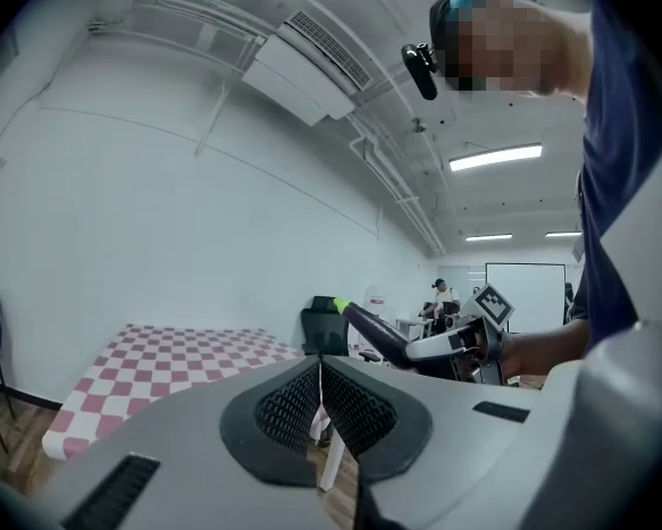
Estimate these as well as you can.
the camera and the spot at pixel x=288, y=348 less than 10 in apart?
nope
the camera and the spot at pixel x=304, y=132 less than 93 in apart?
yep
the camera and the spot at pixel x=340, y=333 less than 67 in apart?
yep
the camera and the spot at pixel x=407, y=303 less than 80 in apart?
nope
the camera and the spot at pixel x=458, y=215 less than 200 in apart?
yep
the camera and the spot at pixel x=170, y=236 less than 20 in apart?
nope
